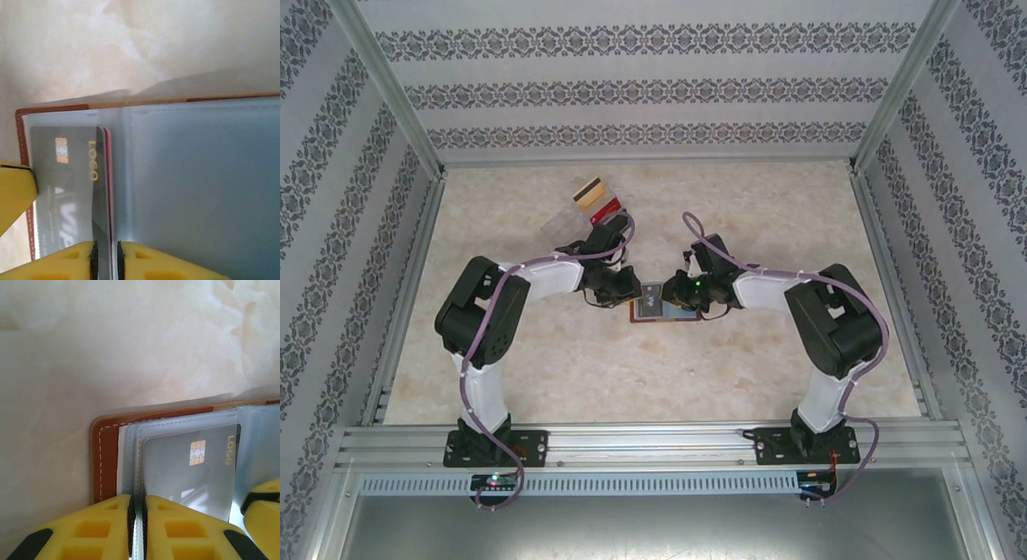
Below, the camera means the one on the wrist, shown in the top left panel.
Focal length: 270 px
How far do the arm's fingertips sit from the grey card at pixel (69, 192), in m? 0.030 m in a straight line.
